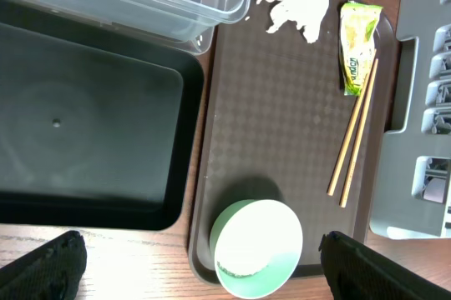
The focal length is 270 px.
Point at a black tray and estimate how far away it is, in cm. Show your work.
Pixel: (68, 99)
Endpoints: (60, 224), (69, 20)
Size in pixels = sqrt((69 - 60)^2 + (224 - 20)^2) = 204 px
Actual size ≈ 19.3 cm
Depth = focal length * actual size / size in pixels = 270 * 19.3 / 204 = 25.5 cm
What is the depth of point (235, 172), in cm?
34.8
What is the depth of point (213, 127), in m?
0.332
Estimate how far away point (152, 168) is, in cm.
30.9
